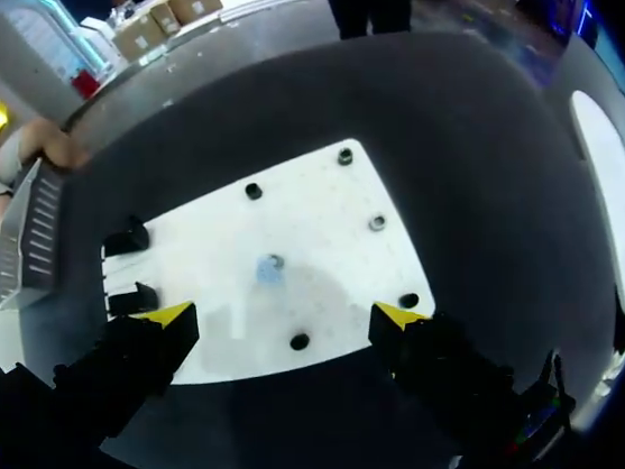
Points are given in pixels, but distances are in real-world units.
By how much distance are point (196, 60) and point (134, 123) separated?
78.7cm

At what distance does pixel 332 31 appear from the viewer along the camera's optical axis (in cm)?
134.1

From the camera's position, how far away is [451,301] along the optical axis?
0.154 metres

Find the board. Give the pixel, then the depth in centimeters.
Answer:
[330,209], 17.8 centimeters

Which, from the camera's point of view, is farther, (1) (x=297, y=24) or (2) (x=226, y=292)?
(1) (x=297, y=24)

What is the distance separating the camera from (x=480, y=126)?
0.191 metres

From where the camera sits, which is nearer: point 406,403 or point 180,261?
point 406,403

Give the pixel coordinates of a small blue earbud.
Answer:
(270, 268)

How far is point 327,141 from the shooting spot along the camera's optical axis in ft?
0.662

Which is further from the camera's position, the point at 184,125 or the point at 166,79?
the point at 166,79

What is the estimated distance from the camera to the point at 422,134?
19.4cm

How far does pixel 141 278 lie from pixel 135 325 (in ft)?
0.509

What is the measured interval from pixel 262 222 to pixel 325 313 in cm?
8.4

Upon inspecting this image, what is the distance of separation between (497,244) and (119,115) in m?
2.539

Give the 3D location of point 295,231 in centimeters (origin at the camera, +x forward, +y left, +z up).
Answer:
(17.7, 1.2, 0.2)

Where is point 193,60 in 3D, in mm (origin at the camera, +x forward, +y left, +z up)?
(1482, 1021, 1544)

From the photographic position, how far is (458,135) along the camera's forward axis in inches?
7.49

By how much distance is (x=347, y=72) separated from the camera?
227mm

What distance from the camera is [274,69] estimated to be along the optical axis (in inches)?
9.57
